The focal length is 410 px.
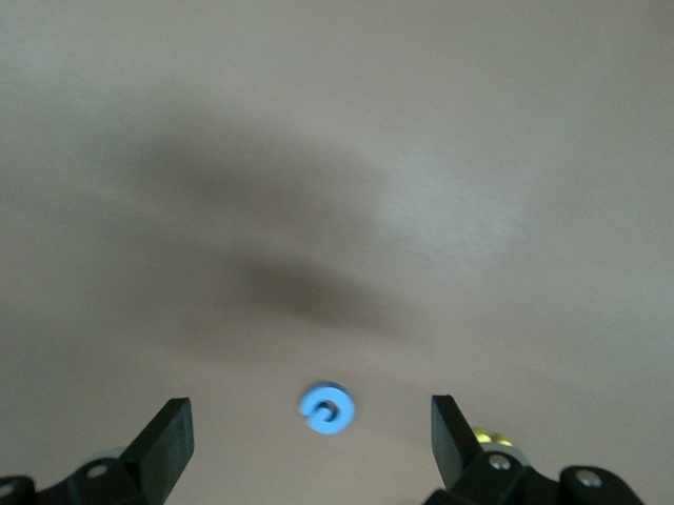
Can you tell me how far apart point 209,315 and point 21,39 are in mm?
187

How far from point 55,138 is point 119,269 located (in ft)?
0.28

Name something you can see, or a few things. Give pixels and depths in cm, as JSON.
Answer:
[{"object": "small blue letter", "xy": [326, 407], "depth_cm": 25.8}]

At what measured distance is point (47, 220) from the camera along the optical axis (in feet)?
0.79

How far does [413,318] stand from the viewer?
255 millimetres

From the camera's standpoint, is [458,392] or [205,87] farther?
[458,392]

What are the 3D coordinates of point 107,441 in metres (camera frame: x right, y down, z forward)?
(-0.151, 0.123, 0.264)

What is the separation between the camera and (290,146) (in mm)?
238

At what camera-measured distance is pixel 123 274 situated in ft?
0.81

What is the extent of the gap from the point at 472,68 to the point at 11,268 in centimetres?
30.0

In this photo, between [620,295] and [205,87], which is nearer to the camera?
[205,87]

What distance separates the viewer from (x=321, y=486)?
0.893ft

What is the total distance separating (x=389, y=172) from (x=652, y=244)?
0.17 metres

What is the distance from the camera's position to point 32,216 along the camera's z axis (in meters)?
0.24

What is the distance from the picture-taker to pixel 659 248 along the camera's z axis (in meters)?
0.25

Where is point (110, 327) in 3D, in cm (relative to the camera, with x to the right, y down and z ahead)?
(-14.3, 4.6, 25.3)

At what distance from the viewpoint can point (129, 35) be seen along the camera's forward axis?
22.7 cm
